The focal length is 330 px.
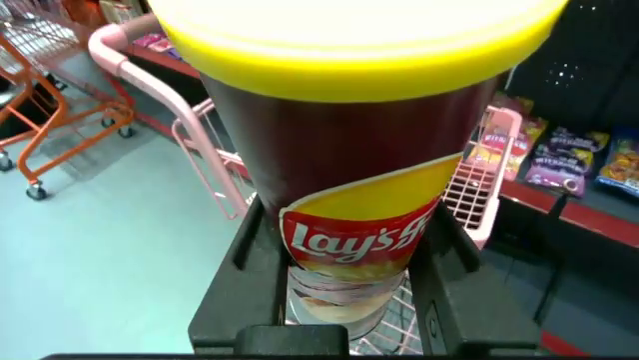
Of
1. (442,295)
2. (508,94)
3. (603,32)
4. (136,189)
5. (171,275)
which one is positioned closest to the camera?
(442,295)

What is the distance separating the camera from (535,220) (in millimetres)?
1013

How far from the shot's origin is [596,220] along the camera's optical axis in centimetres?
64.6

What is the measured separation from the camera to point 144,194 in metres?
1.408

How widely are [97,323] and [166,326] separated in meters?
0.235

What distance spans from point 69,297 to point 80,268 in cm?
11.2

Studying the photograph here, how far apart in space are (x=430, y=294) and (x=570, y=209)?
0.760 metres

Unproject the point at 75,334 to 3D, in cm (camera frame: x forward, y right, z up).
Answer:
(100.8, -76.4, -46.8)

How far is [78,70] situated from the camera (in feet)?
6.699

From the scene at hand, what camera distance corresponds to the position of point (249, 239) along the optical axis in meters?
0.087

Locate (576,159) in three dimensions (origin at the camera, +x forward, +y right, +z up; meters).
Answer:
(0.726, 0.575, 0.056)

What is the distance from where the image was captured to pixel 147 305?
1057mm

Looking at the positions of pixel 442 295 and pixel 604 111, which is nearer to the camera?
pixel 442 295

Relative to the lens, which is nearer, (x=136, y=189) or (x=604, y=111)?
(x=604, y=111)

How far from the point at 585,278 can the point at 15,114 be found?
93.85 inches

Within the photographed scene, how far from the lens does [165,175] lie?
147.2 cm

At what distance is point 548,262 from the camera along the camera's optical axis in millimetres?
983
